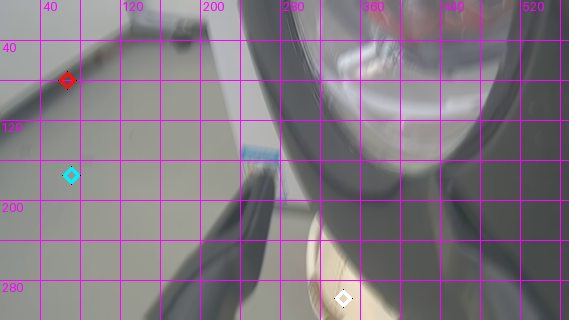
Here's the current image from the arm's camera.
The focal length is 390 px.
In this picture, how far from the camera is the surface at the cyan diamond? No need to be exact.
873 mm
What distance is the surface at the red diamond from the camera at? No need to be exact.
1224 mm
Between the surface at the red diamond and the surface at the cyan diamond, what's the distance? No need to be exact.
478 mm
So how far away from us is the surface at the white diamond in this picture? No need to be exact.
546 mm
